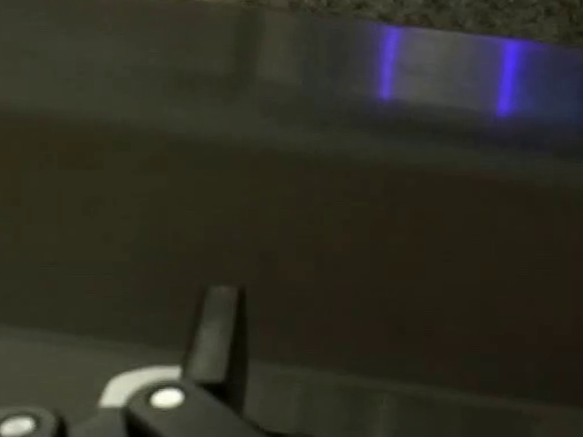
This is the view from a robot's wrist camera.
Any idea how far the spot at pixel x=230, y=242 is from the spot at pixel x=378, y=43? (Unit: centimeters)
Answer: 8.8
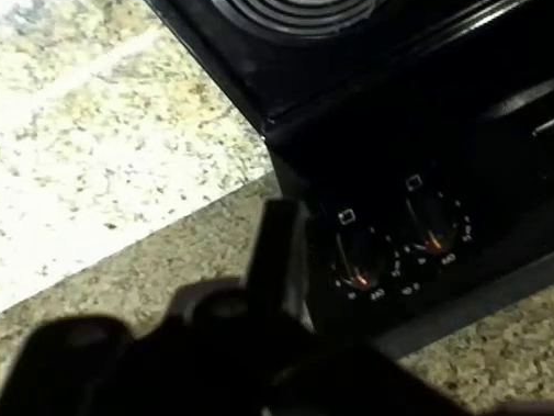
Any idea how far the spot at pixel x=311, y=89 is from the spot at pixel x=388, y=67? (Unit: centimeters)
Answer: 9.1
